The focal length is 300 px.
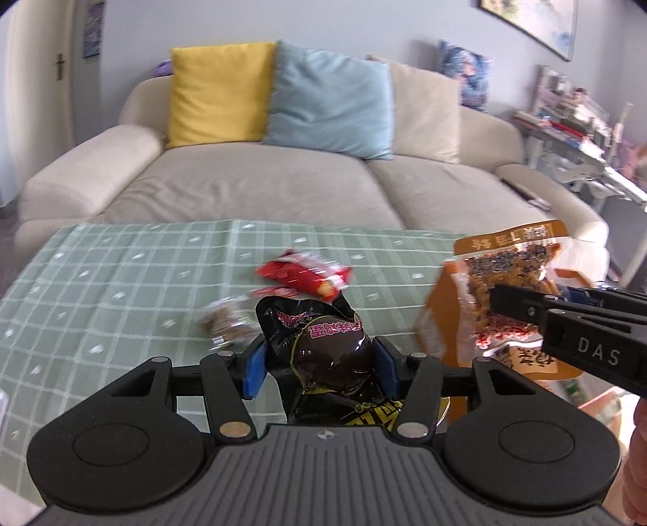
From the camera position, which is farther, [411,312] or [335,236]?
[335,236]

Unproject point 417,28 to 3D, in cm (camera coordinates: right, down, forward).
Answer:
(43.9, -115.8, 104.4)

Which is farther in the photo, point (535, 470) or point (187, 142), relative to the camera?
point (187, 142)

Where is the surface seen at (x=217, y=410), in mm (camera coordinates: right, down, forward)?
(-27, 35, 67)

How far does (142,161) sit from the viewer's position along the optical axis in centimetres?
80.2

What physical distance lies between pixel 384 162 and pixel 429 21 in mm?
896

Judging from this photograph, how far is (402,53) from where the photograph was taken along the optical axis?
3.706 feet

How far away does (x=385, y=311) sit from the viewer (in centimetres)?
41.9

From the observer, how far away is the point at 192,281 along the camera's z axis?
415 millimetres

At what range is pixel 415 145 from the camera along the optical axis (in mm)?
1050

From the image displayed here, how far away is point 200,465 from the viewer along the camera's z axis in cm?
4.7

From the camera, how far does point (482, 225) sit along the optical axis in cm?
71.7

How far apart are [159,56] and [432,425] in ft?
5.13

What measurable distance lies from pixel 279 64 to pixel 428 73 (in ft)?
2.04

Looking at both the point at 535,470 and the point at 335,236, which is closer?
the point at 535,470

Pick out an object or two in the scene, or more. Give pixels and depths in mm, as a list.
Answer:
- dark snack packet [328, 348]: 127 mm

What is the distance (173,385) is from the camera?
3.32 inches

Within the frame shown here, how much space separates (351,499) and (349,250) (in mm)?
499
